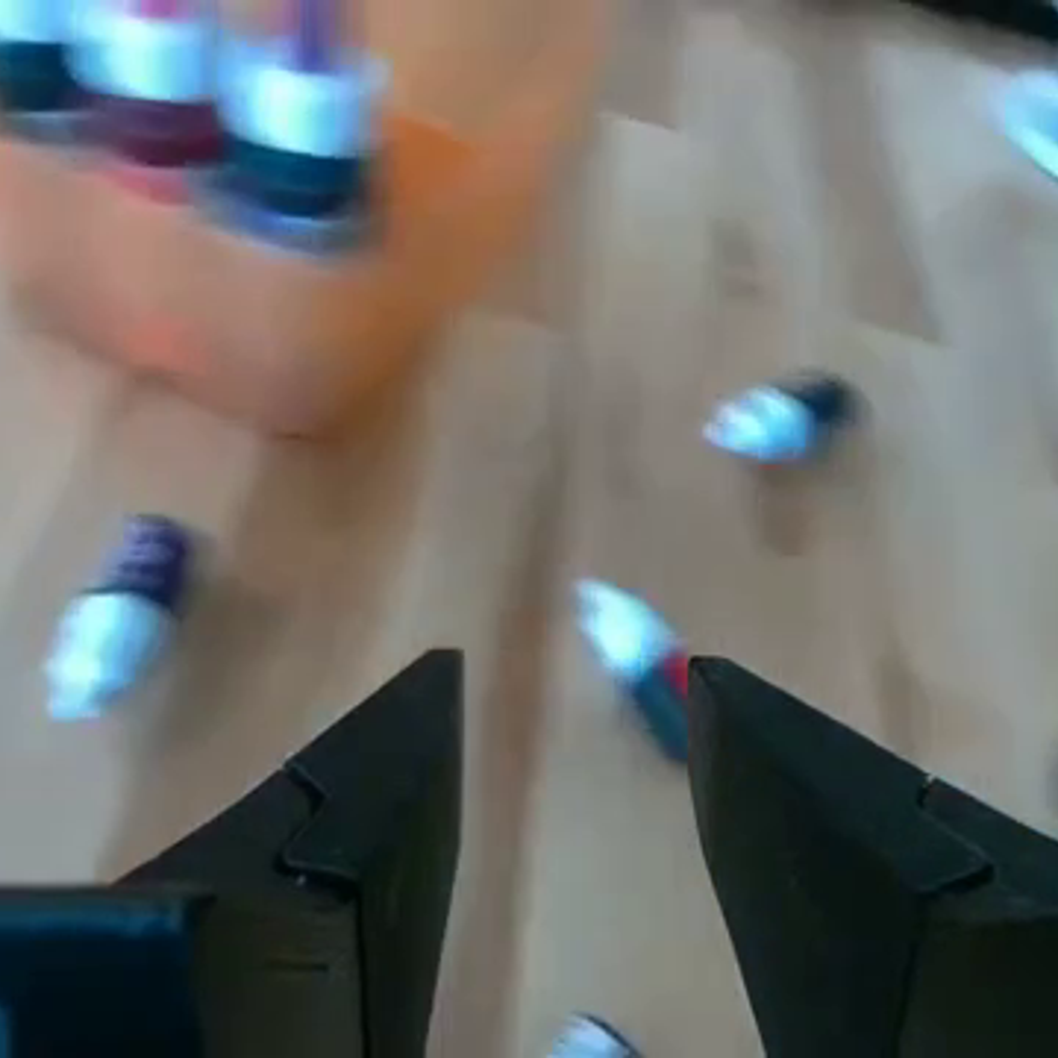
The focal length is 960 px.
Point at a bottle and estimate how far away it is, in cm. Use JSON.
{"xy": [119, 621], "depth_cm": 20.7}
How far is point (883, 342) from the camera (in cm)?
34.8
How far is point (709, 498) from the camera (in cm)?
28.5
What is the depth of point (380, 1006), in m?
0.06
